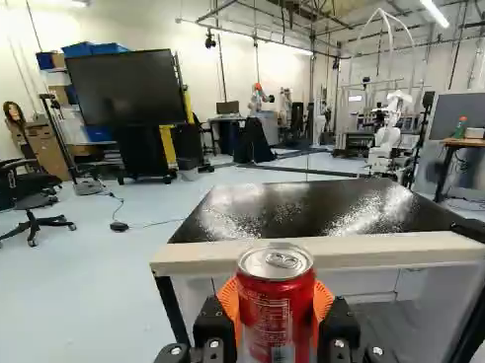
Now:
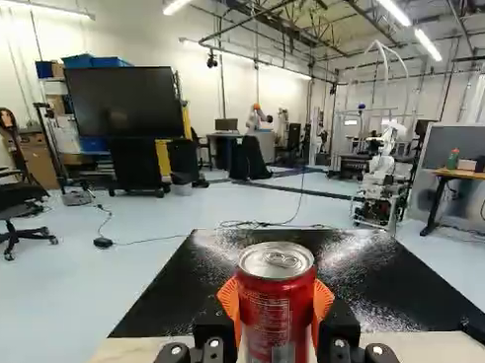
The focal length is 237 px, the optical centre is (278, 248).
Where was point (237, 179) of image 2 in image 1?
[241, 162]
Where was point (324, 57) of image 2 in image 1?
[325, 30]
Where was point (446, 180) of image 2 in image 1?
[454, 149]
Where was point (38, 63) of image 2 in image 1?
[38, 55]
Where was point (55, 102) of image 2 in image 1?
[59, 93]
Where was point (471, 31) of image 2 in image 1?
out of view
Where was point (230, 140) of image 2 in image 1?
[233, 124]
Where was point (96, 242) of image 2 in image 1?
[112, 226]
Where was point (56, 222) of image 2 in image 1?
[72, 210]
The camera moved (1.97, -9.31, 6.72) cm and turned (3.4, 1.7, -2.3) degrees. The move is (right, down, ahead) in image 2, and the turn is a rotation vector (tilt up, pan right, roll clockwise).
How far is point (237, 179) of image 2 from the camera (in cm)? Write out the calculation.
Match in image 1: (241, 162)
Lens distortion: small
Without the rotation = (241, 162) rotated by (-3.4, -1.7, 2.3) degrees = (238, 176)
Shift in y = 176 - 179 = -3 px, too small to triangulate
Estimated depth: about 570.0 cm
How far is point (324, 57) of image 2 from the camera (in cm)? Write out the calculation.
Match in image 1: (325, 30)
Lens distortion: too large to triangulate
Estimated depth: about 722.8 cm
